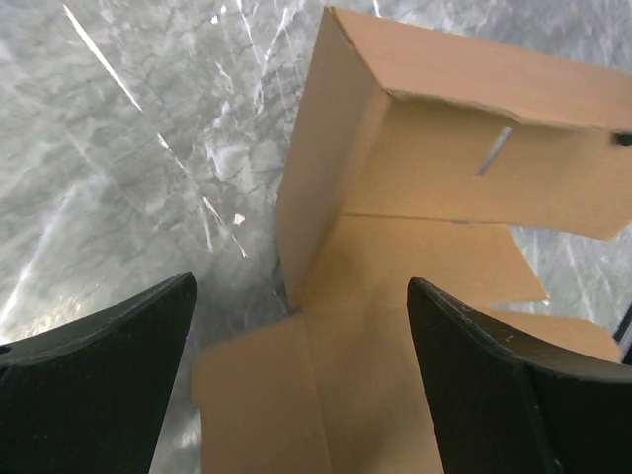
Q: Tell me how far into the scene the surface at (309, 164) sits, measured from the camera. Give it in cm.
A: 15
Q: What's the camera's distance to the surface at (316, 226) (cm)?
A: 14
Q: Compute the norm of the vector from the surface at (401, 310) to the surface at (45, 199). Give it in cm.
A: 17
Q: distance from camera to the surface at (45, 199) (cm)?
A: 18
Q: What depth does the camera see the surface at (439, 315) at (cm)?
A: 11
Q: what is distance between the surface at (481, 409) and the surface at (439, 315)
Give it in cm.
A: 3
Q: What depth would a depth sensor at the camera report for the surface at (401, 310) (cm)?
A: 18
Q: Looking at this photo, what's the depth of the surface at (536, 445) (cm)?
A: 6
